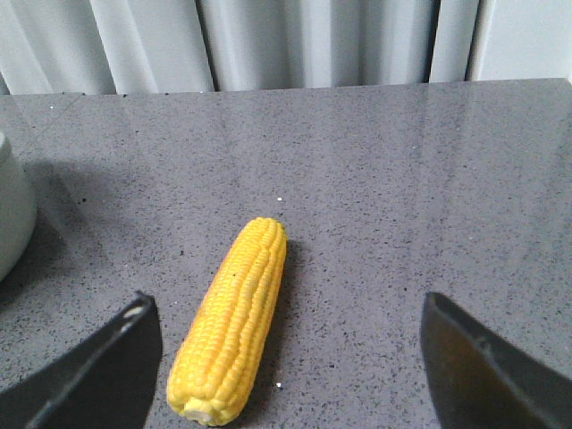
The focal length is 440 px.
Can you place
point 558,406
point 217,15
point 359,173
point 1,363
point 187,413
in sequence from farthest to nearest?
point 217,15
point 359,173
point 1,363
point 187,413
point 558,406

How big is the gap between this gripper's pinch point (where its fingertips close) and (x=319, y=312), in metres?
0.215

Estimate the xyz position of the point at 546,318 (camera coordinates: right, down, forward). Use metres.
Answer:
(0.178, 0.079, 0.306)

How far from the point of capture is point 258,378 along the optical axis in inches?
11.39

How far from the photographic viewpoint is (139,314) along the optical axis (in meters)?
0.102

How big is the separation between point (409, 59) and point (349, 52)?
3.33 inches

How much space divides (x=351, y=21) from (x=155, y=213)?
375 mm

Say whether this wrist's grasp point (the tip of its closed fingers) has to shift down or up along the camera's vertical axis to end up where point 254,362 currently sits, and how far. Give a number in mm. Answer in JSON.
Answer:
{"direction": "down", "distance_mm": 62}

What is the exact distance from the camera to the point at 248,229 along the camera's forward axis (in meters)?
0.341

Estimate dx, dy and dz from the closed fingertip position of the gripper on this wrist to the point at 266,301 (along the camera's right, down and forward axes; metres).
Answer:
(-0.016, 0.033, 0.175)

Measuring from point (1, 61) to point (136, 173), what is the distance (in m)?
0.367

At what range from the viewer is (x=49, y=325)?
0.337 m

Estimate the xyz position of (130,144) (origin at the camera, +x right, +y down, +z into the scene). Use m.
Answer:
(-0.196, -0.075, 0.543)

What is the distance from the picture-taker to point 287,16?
61.0cm

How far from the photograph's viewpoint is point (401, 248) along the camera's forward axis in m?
0.370

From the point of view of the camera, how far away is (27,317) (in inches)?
13.57

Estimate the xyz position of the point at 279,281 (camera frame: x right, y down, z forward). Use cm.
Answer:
(-0.8, 5.6, 31.9)

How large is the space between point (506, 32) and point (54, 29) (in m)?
0.612

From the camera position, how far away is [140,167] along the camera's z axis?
0.499 m

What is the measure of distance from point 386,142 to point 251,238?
0.784 feet

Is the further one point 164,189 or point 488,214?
point 164,189

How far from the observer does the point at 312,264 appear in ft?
1.190

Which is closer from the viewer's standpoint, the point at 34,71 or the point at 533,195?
the point at 533,195

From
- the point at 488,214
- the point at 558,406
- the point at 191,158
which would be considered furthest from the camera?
the point at 191,158

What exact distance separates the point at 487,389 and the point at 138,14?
2.059 ft

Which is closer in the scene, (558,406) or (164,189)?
(558,406)

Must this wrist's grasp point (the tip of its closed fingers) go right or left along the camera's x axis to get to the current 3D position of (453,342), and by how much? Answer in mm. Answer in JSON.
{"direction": "right", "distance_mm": 32}
